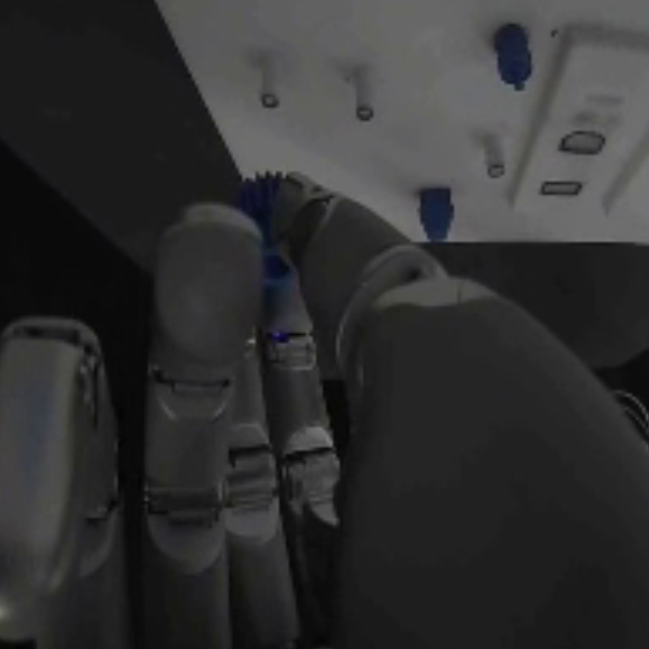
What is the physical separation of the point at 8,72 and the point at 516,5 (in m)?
0.225

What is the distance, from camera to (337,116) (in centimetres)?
21.3

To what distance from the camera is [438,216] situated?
0.256m

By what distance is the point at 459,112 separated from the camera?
0.676 ft

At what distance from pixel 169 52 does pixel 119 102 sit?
1.68 inches

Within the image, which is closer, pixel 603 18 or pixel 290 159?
pixel 603 18

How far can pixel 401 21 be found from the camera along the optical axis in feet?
0.537

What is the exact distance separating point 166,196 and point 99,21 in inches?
4.86

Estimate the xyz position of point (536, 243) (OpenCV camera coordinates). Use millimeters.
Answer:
(158, -51, 315)

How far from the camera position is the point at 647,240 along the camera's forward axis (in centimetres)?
28.5

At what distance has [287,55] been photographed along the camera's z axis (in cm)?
18.0

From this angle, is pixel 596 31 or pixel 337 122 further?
pixel 337 122

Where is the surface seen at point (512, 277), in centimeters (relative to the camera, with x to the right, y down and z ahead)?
(16.4, -3.5, 37.3)

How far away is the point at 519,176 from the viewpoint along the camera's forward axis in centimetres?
23.5

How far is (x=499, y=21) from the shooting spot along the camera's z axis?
158mm

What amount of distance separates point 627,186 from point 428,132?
12.4 centimetres

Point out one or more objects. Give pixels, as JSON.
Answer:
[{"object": "small blue gear", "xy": [260, 200]}]

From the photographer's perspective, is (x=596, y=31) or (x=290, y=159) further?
(x=290, y=159)
